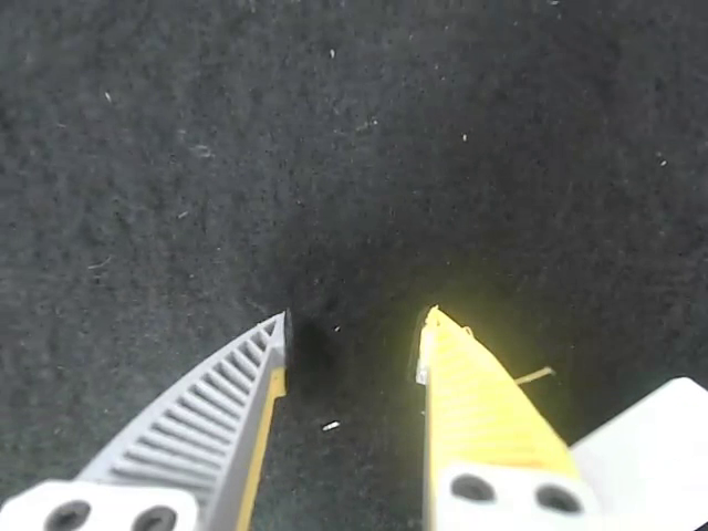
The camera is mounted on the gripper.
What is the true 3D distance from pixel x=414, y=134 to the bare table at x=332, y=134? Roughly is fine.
around 2cm
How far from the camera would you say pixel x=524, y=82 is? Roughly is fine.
around 12cm
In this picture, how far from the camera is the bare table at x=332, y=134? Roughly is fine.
around 12cm
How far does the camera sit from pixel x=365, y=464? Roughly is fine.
around 13cm
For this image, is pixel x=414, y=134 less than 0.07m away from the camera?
no
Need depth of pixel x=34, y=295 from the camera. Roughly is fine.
around 12cm
